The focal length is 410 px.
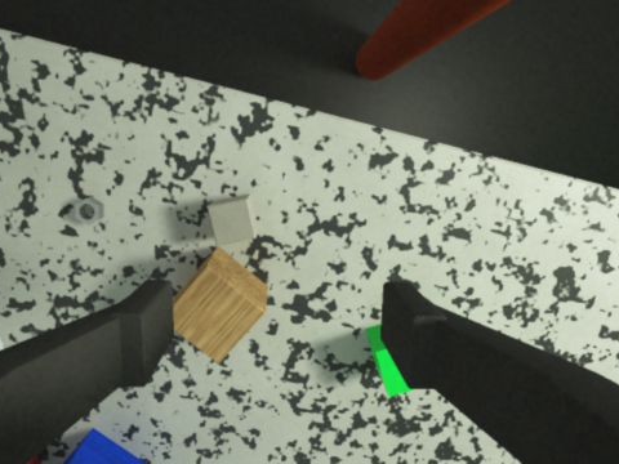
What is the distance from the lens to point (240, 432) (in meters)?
0.323

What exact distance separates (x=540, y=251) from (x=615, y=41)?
1.010m

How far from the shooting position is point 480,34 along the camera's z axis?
989mm

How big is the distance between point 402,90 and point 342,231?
0.815 metres

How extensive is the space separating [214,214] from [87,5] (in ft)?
3.112

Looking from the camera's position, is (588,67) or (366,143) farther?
(588,67)

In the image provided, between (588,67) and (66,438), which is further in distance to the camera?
(588,67)

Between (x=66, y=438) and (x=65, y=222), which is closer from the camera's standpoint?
(x=65, y=222)

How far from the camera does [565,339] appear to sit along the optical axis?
323 mm

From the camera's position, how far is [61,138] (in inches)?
10.41

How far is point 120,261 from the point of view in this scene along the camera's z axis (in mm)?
286

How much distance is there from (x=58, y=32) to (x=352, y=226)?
997 millimetres

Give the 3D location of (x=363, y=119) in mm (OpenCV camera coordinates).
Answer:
(128, -277, 1013)

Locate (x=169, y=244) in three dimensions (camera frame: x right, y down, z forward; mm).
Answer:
(-101, 9, 286)

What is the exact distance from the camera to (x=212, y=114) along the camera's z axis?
0.268 meters

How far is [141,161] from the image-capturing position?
27.2 centimetres

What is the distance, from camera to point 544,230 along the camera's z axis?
0.302 m
